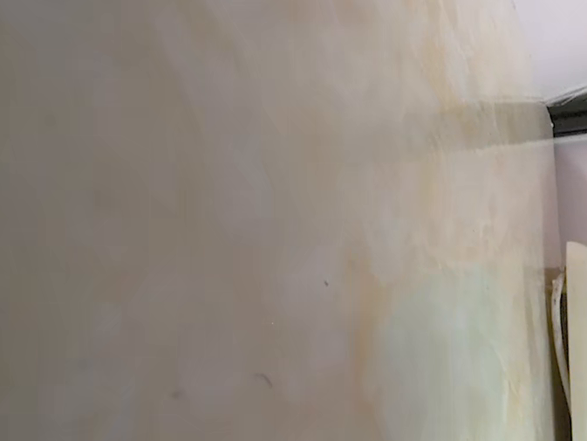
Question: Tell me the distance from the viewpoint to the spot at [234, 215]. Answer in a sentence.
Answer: The spot at [234, 215] is at a depth of 10.9 cm.

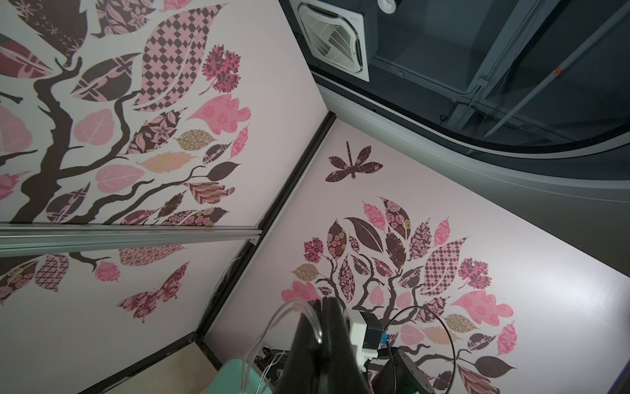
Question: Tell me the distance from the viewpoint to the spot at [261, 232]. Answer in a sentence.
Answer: The spot at [261, 232] is at a depth of 87.7 cm.

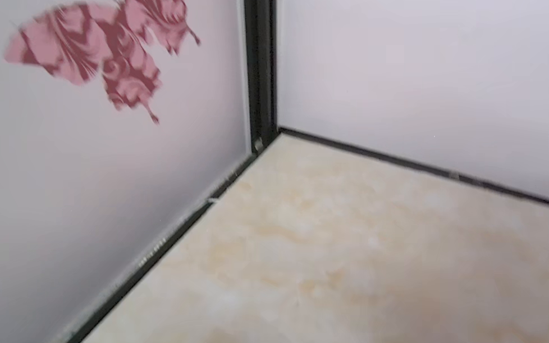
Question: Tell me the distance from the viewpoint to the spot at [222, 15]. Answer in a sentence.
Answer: The spot at [222, 15] is at a depth of 45.3 cm.

